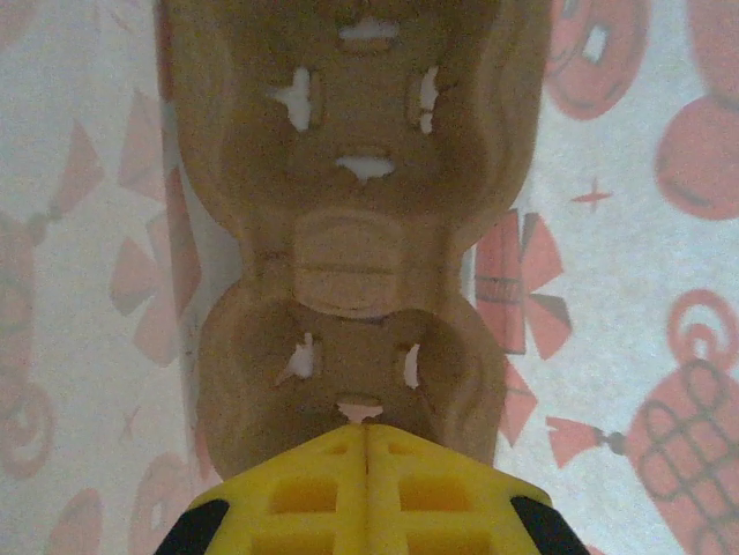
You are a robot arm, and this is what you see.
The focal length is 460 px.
Need to know the nearer one: pixel x=634, y=350 or pixel x=520, y=483.
A: pixel x=634, y=350 B: pixel x=520, y=483
B
From where this photo was taken, how far away is pixel x=299, y=463?
A: 7.3 cm B: 41.7 cm C: 23.4 cm D: 13.1 cm
A
What distance is pixel x=316, y=480 from the camera at?
A: 14.2 cm B: 7.1 cm C: 3.5 cm
B
Q: distance between pixel x=372, y=486 and pixel x=375, y=502? Answer in centimetres.
0.4 cm.
How much is the distance from pixel x=634, y=350 to pixel x=338, y=510?
A: 4.5 cm B: 7.1 cm C: 11.3 cm D: 18.0 cm
B
How far into the scene is pixel x=338, y=510, counting from the camera?
A: 6.1 cm B: 4.1 cm
A
What's the straight distance from pixel x=316, y=480 over to pixel x=299, y=463? Answer in centimetres.
0.4 cm.
